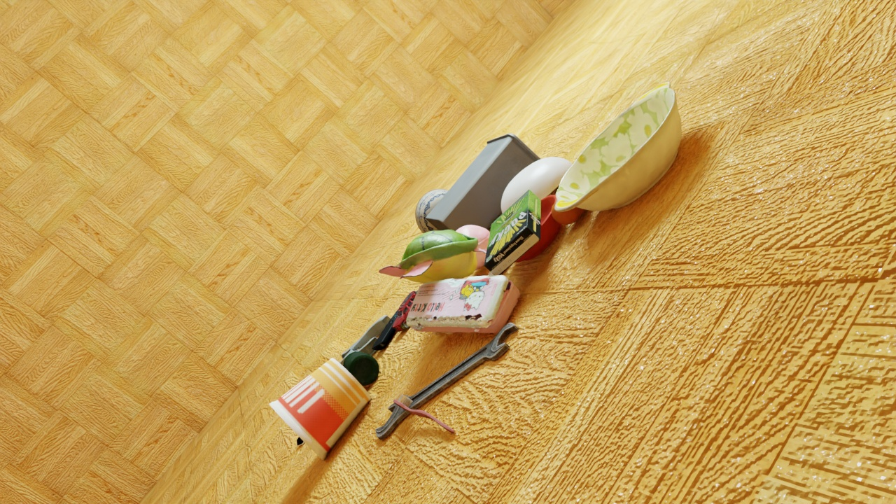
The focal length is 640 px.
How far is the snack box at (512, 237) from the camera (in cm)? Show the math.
Edge pixels: (484, 260), (541, 210)
Real span ≈ 10.7 cm
Span in the image = √((541 − 484)² + (260 − 210)²) = 76 px
Distance = focal length × real span ÷ span in the image = 640 × 10.7 ÷ 76 = 90.1 cm
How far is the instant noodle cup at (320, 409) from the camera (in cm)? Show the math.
Edge pixels: (294, 432), (354, 376)
Real span ≈ 13.3 cm
Span in the image = √((354 − 294)² + (432 − 376)²) = 82 px
Distance = focal length × real span ÷ span in the image = 640 × 13.3 ÷ 82 = 103.8 cm
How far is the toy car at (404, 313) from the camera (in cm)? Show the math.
Edge pixels: (410, 292), (401, 330)
Real span ≈ 7.4 cm
Span in the image = √((410 − 401)² + (330 − 292)²) = 39 px
Distance = focal length × real span ÷ span in the image = 640 × 7.4 ÷ 39 = 121.4 cm
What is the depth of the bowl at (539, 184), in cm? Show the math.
Edge pixels: (500, 206), (570, 161)
Real span ≈ 14.6 cm
Span in the image = √((570 − 500)² + (206 − 161)²) = 83 px
Distance = focal length × real span ÷ span in the image = 640 × 14.6 ÷ 83 = 112.6 cm
